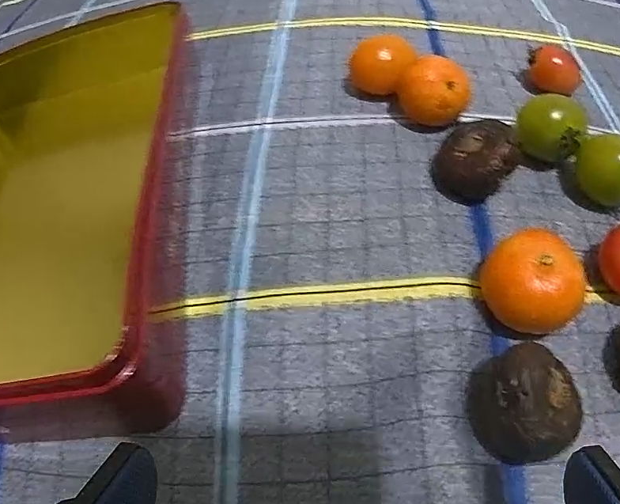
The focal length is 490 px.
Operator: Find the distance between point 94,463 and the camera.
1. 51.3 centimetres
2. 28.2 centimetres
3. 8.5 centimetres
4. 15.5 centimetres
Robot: 4.
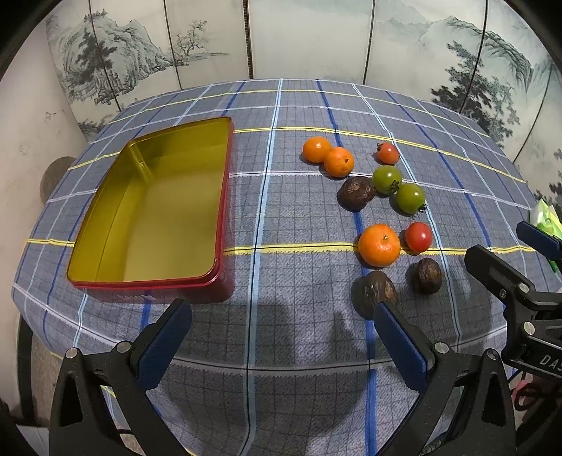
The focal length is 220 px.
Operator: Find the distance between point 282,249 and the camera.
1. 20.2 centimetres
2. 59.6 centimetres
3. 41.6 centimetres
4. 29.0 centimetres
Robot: 1.
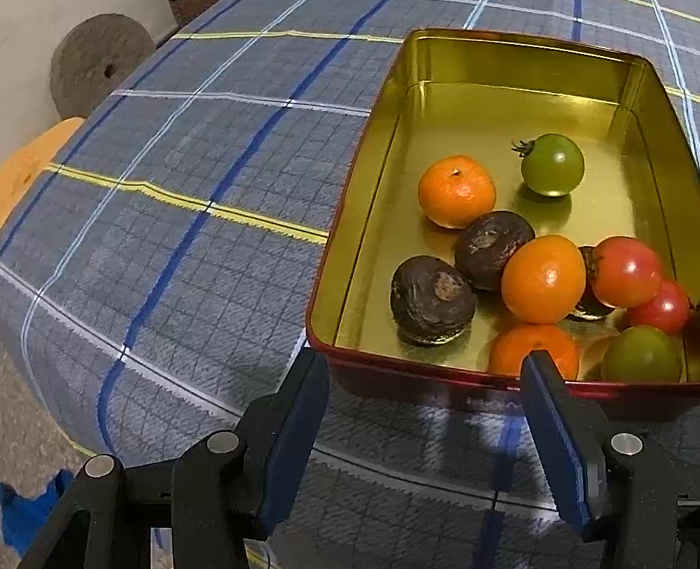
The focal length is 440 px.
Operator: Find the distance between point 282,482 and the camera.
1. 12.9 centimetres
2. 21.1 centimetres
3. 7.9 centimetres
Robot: 3.
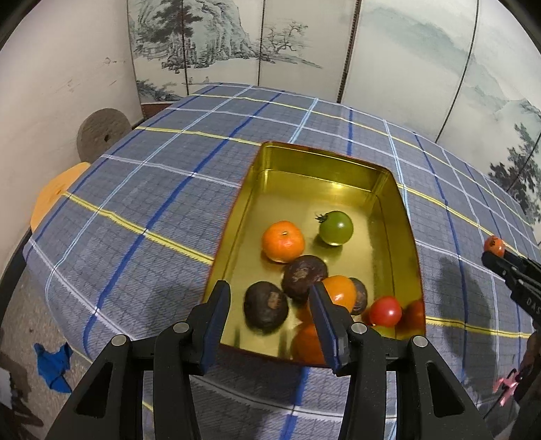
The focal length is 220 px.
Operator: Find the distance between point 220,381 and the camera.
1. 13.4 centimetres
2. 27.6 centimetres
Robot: 1.
